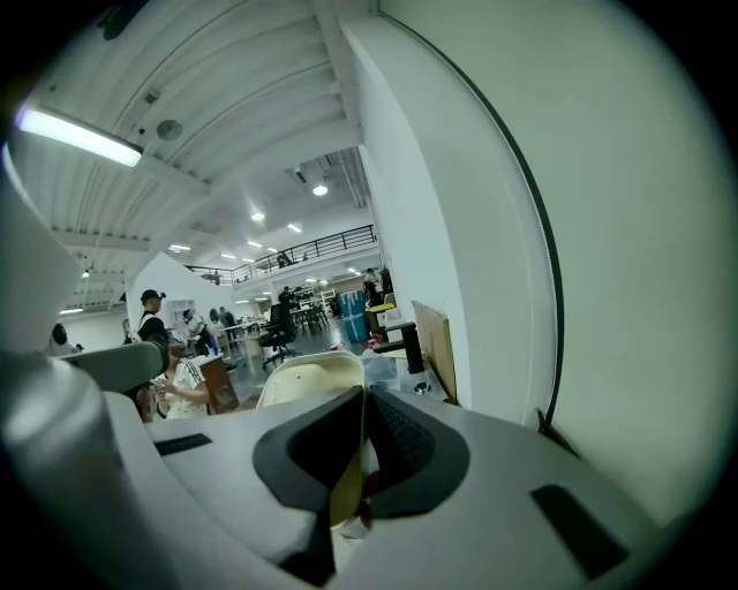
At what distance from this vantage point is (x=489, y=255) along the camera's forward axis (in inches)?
11.52

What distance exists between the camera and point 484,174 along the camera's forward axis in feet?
0.93

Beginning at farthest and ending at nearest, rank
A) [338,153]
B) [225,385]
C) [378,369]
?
[338,153], [225,385], [378,369]

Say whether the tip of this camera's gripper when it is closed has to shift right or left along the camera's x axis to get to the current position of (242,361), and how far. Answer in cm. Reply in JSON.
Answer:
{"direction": "left", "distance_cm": 255.8}

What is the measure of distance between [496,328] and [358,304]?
274.5 cm

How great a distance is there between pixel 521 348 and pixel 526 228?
0.848ft

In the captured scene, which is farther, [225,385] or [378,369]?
[225,385]

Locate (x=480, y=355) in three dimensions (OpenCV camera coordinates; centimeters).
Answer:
(22.4, 11.9, 30.8)

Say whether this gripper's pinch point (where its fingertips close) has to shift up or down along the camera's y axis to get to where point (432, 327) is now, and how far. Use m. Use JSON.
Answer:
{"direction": "down", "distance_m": 0.048}

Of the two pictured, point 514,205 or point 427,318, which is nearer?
point 514,205

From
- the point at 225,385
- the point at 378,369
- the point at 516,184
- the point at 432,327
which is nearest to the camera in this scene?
the point at 516,184

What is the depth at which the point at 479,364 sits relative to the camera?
31.0cm

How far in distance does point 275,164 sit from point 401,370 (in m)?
2.30

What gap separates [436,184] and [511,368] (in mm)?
418

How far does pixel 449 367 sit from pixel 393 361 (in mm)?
387

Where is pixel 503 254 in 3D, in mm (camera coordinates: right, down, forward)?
(265, -85, 290)

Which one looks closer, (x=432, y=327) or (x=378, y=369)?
(x=432, y=327)

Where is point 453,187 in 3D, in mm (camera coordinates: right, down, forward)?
(167, -218, 291)

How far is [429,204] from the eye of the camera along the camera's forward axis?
1.163 feet

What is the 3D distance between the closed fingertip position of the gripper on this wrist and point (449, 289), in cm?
32.0

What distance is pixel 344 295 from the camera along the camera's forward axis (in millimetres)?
3015

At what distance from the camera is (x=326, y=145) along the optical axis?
1.48 m

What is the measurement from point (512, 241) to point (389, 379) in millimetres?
728

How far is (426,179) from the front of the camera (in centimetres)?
31.9

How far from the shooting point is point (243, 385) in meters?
2.08

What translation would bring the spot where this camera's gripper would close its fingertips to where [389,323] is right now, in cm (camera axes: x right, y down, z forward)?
(19.2, 19.8, 152.3)

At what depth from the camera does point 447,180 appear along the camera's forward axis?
0.29 metres
